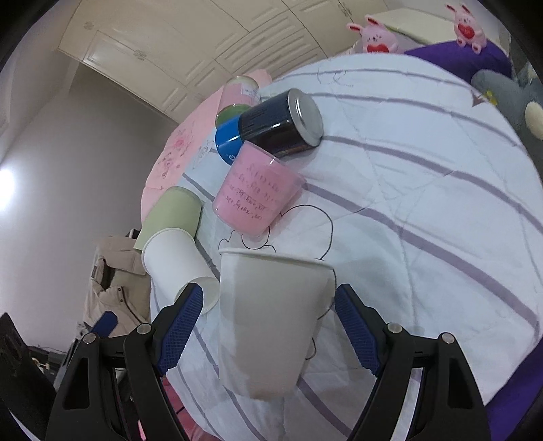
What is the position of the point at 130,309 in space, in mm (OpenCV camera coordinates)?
(-551, 310, 665)

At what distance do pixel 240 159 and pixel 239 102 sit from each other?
0.137 metres

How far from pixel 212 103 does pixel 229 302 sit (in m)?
1.368

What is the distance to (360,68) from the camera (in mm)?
195

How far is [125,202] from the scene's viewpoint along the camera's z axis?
82.26 inches

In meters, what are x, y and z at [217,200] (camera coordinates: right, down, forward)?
(-0.044, -0.027, 0.177)

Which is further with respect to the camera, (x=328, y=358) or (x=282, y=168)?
(x=282, y=168)

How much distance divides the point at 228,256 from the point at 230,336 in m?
0.046

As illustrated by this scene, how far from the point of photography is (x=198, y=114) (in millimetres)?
1195

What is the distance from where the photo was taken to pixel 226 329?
10.9 centimetres

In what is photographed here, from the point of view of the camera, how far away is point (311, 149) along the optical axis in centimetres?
20.1

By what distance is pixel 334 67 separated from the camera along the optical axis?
0.754 ft

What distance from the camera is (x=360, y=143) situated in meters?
0.164

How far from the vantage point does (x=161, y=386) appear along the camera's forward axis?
0.047m

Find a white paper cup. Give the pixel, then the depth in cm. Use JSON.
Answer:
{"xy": [272, 322], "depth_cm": 10.6}

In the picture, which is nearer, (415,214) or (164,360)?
(164,360)

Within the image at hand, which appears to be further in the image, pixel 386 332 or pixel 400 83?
pixel 400 83

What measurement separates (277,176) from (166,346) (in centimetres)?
13.6
